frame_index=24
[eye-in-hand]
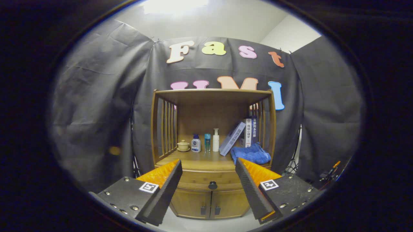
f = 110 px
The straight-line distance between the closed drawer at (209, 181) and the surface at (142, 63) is 121.3 centimeters.
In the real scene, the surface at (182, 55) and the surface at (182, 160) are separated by 108.5 centimeters, point to point.
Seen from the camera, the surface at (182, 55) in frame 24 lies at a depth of 86.4 centimeters.
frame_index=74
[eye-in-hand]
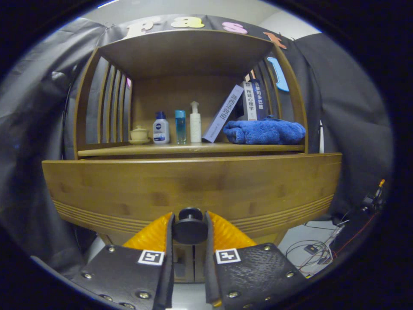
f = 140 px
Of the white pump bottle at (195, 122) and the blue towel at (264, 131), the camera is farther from the white pump bottle.
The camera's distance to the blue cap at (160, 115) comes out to 49.7 centimeters.
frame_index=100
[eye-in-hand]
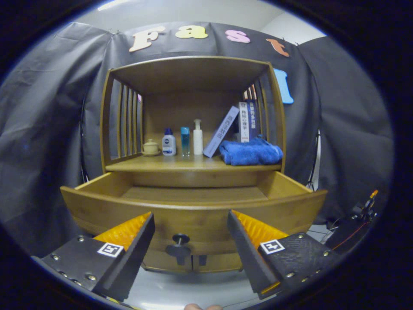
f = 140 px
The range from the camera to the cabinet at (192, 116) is 69.5 centimeters.
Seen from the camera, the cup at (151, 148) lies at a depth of 60.7 centimeters.
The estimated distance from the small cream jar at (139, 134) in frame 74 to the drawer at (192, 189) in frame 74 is 44.0 centimeters.
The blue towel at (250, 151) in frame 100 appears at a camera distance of 38.3 centimeters.
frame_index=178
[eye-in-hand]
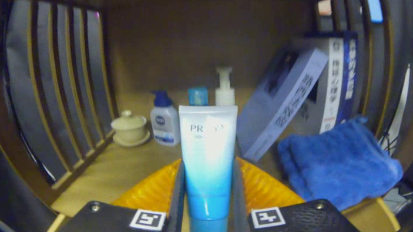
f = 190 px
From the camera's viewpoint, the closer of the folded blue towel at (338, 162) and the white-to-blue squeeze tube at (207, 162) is the white-to-blue squeeze tube.
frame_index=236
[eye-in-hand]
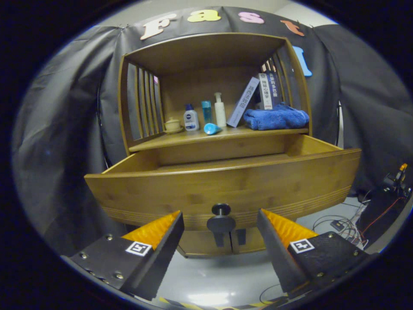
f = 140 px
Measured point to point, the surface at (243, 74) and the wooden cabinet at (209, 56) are 20.8 centimeters apart.
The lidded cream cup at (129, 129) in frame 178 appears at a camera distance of 38.6 centimeters.
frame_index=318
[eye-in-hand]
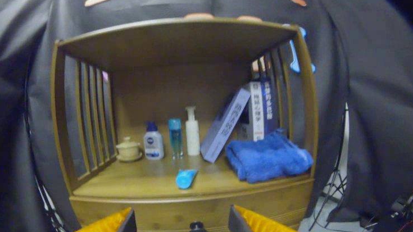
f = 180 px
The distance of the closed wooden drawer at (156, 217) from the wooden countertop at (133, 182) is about 13.0 centimeters.
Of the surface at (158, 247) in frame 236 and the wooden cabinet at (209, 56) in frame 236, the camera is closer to the surface at (158, 247) in frame 236.
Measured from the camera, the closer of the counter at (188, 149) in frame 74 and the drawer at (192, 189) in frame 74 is the drawer.
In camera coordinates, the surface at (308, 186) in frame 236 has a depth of 14.2 centimeters.
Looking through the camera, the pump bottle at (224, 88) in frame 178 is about 39.1 centimeters away.
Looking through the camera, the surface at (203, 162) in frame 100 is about 45.9 centimeters away.
